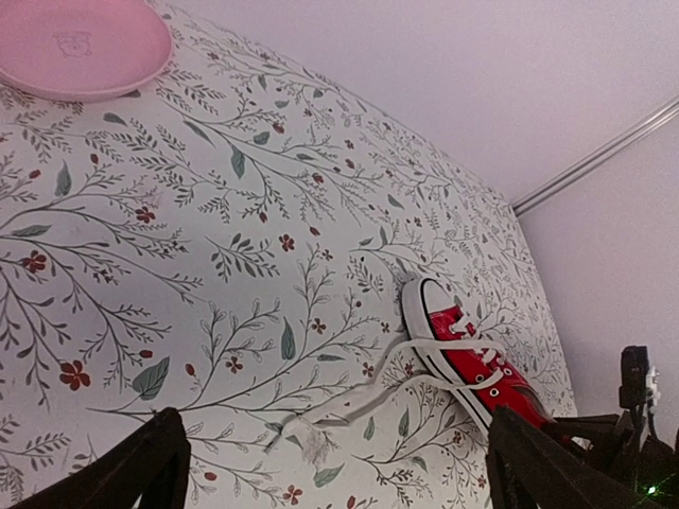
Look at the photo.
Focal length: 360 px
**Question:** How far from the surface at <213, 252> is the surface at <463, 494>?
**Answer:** 34.8 cm

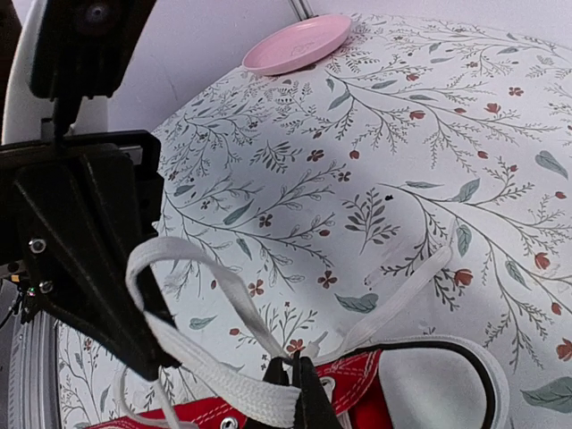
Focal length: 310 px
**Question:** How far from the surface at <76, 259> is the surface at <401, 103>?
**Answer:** 29.5 cm

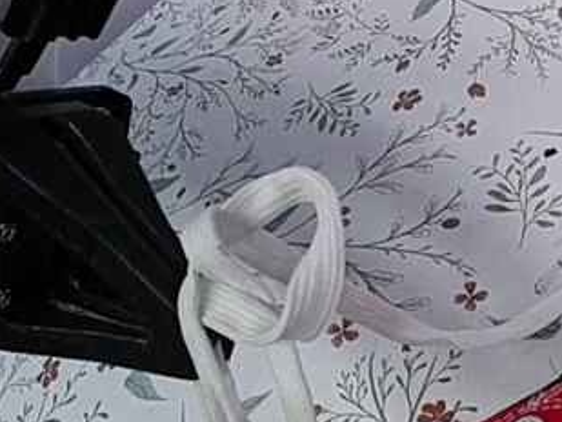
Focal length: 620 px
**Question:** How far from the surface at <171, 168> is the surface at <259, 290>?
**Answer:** 28.1 cm

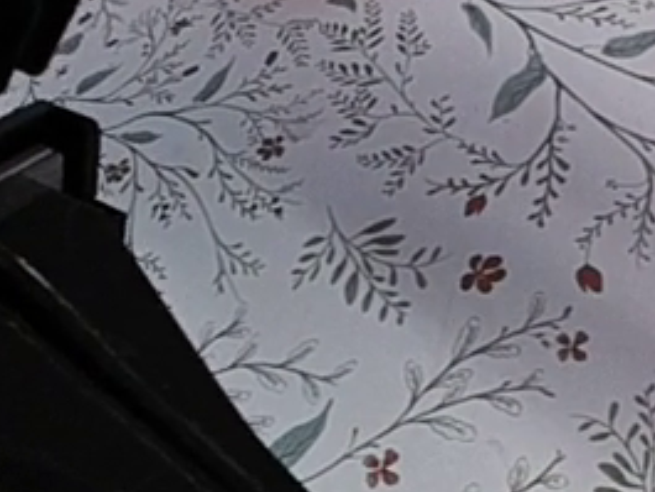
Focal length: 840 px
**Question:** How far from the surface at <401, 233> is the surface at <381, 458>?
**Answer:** 9.1 cm

